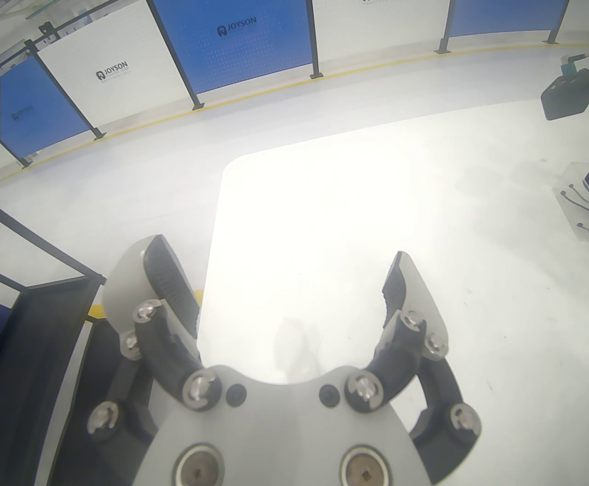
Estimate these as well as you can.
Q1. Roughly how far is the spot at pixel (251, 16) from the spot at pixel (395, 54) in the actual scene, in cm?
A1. Approx. 170 centimeters.

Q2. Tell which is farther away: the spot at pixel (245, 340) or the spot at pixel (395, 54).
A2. The spot at pixel (395, 54).

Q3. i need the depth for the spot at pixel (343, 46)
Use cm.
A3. Approx. 243 centimeters.

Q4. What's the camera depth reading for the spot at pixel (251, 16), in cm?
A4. Approx. 214 centimeters.

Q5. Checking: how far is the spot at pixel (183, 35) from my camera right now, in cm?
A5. Approx. 219 centimeters.

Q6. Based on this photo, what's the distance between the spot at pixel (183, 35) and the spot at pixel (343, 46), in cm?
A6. Approx. 178 centimeters.

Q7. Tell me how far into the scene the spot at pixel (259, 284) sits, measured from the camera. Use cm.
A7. Approx. 29 centimeters.

